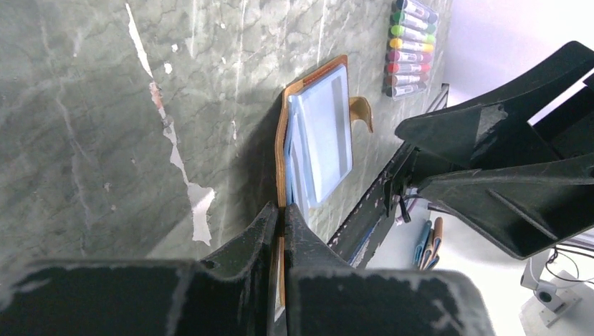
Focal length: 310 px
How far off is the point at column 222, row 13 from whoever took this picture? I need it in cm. 14 cm.
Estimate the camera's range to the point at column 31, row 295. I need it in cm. 3 cm.
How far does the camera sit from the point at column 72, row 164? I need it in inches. 4 in.
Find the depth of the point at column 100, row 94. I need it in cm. 11 cm.
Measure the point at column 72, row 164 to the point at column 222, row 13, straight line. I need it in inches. 4 in.
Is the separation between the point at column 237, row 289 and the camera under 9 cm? Yes.
